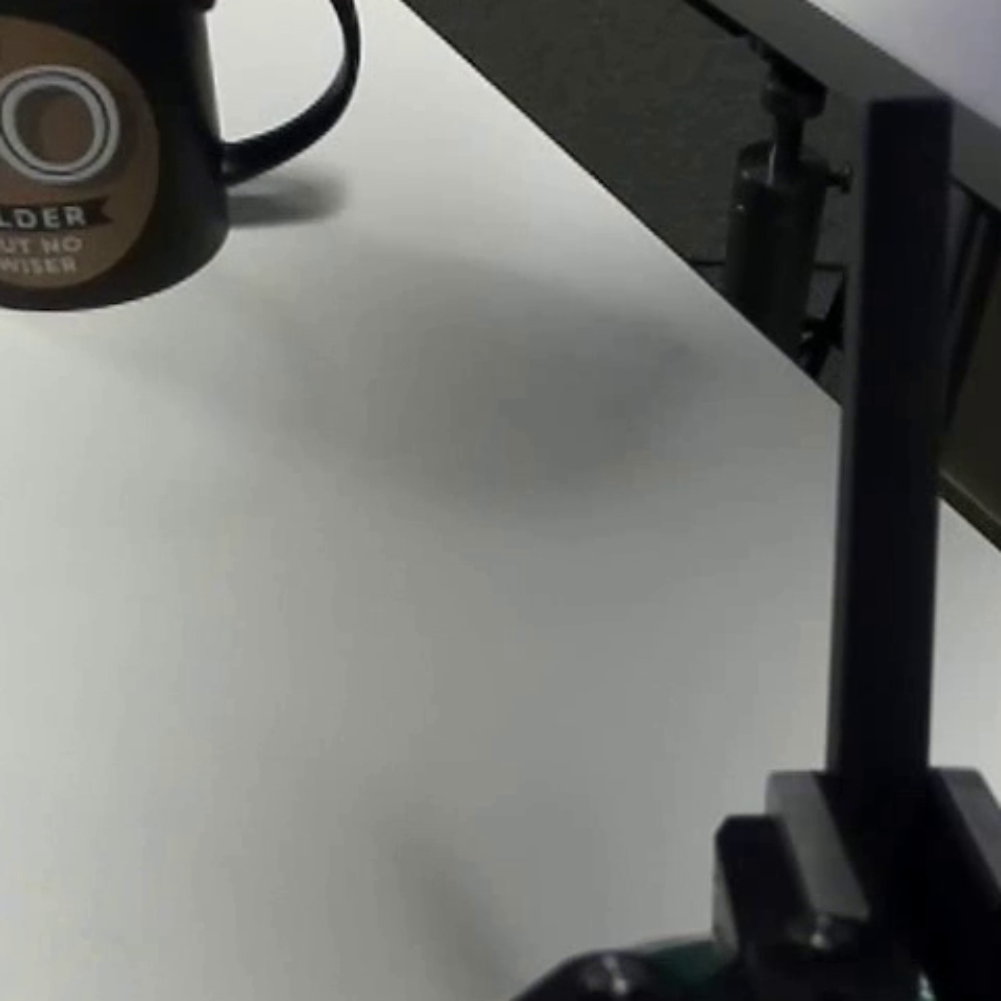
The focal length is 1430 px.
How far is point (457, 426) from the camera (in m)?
0.361
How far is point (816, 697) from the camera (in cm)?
30.7
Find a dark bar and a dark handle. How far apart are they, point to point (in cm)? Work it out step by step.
Dark bar: at (889, 416), depth ≈ 16.4 cm
Dark handle: at (251, 155), depth ≈ 40.0 cm
Difference across the image ≈ 17.9 cm
Depth difference = 40.0 - 16.4 = 23.6 cm
Distance = sqrt(difference across the image^2 + depth difference^2) = sqrt(17.9^2 + 23.6^2) = 29.6 cm
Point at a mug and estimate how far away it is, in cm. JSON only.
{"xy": [28, 61], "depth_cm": 33.3}
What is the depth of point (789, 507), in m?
0.347
